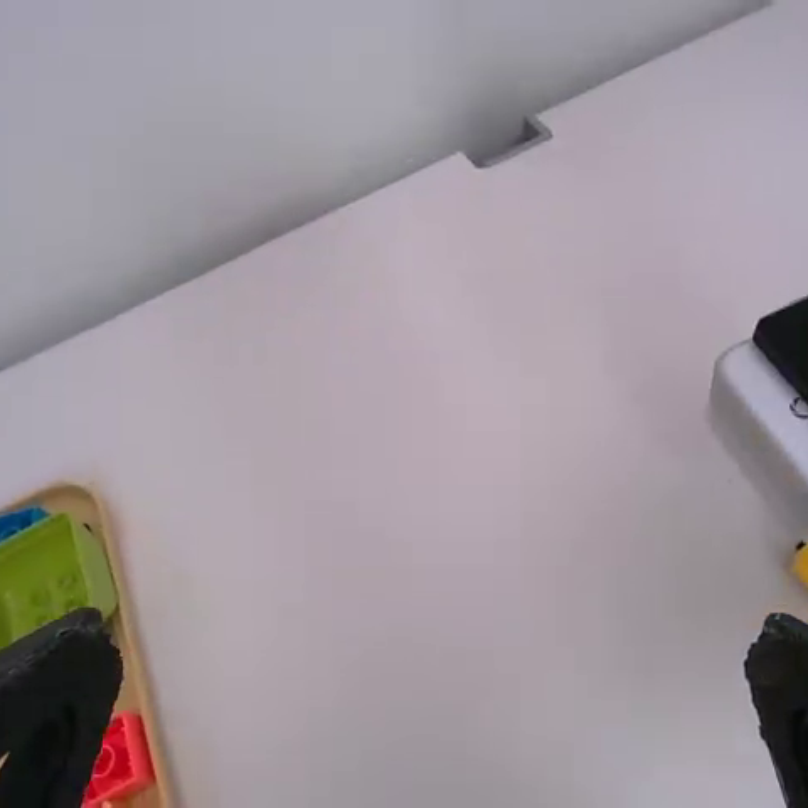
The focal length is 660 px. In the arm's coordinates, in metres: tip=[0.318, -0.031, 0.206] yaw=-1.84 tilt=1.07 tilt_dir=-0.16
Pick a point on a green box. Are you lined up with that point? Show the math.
Green box: pixel (39, 583)
Where the gripper would land if lowered straight down: (541, 790)
Offset right in the image ~ -0.255 m
Offset up in the image ~ 0.098 m
Image right, in the arm's axes = (cos(yaw), sin(yaw)) = (cos(-1.84), sin(-1.84)) = (-0.266, -0.964)
Image up, in the arm's axes = (-sin(yaw), cos(yaw)) = (0.964, -0.266)
Move = offset right * image right + offset up * image up = -0.255 * (-0.266, -0.964) + 0.098 * (0.964, -0.266) = (0.162, 0.220) m
Target = tip + move = (0.318, -0.031) + (0.162, 0.220) = (0.480, 0.189) m
Length of the move = sqrt(0.162**2 + 0.220**2) = 0.273 m
Lined up (within 0.02 m)? 0.273 >= 0.02, so no
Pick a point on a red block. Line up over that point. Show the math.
Red block: pixel (120, 763)
Where the gripper would land if lowered straight down: (541, 790)
Offset right in the image ~ -0.188 m
Offset up in the image ~ 0.010 m
Image right, in the arm's axes = (cos(yaw), sin(yaw)) = (cos(-1.84), sin(-1.84)) = (-0.266, -0.964)
Image up, in the arm's axes = (-sin(yaw), cos(yaw)) = (0.964, -0.266)
Move = offset right * image right + offset up * image up = -0.188 * (-0.266, -0.964) + 0.010 * (0.964, -0.266) = (0.060, 0.179) m
Target = tip + move = (0.318, -0.031) + (0.060, 0.179) = (0.378, 0.148) m
Length of the move = sqrt(0.060**2 + 0.179**2) = 0.189 m
Lined up to begin with (within 0.02 m)? 0.189 >= 0.02, so no
